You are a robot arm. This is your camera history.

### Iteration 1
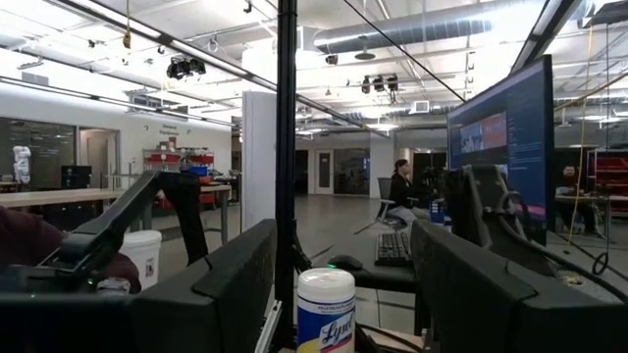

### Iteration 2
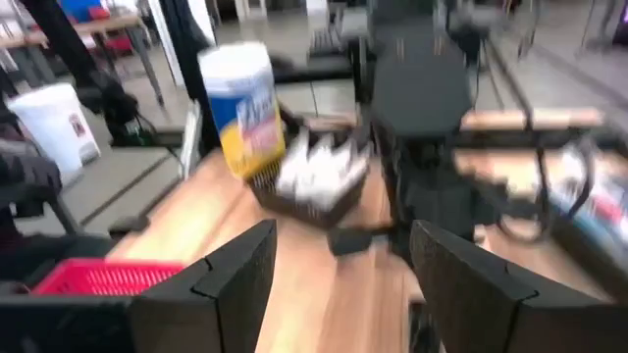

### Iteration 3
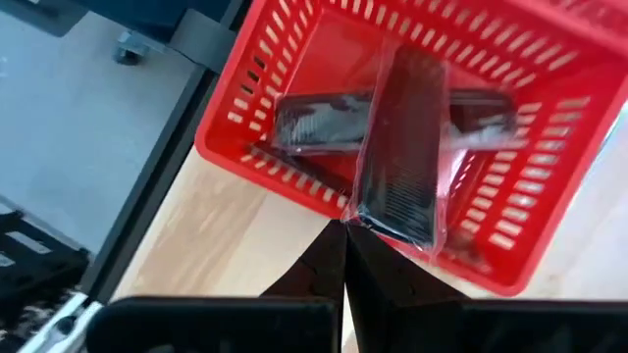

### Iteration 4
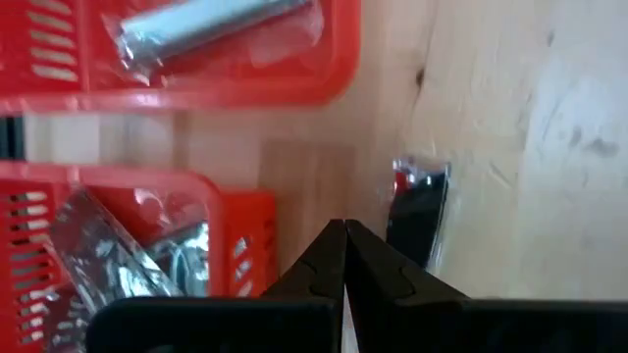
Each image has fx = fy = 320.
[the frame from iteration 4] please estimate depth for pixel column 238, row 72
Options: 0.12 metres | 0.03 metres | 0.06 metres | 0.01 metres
0.12 metres
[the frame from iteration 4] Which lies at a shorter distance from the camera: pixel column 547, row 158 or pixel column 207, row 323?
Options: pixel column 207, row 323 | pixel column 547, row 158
pixel column 207, row 323
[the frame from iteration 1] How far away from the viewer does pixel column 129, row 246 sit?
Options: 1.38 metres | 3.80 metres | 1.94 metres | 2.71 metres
2.71 metres
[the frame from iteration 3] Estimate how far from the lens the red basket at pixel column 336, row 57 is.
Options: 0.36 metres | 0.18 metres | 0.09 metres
0.18 metres
